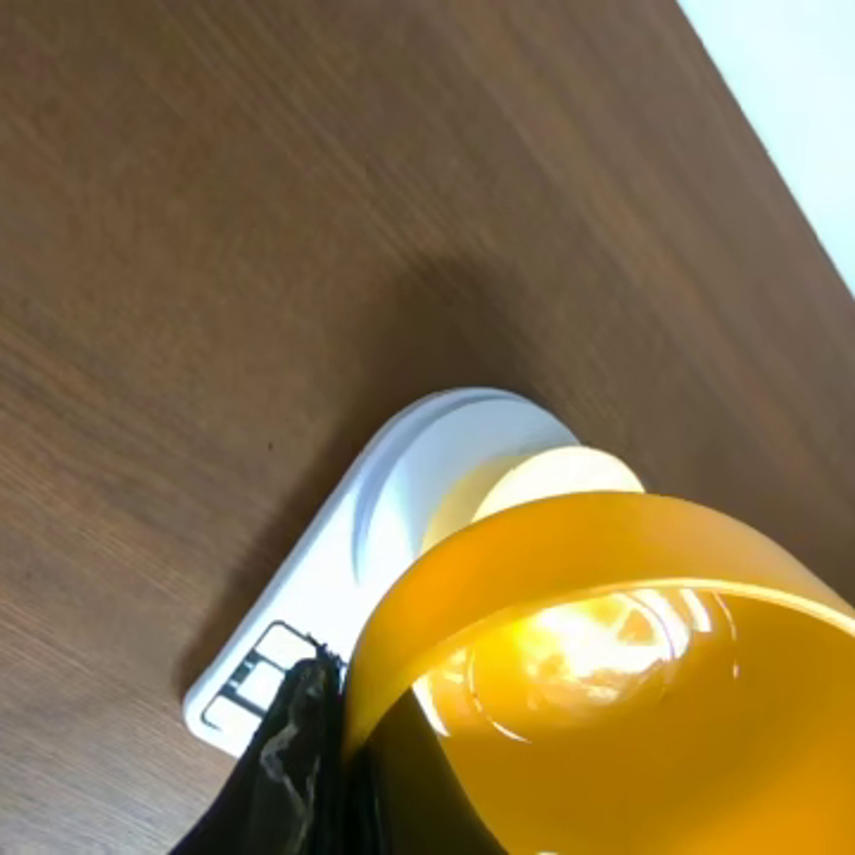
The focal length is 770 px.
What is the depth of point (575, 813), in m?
0.110
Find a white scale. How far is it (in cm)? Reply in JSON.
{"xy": [464, 428], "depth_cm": 36.4}
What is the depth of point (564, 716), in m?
0.113
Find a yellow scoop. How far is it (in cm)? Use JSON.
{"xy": [680, 711], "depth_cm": 11.2}
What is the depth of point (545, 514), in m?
0.094
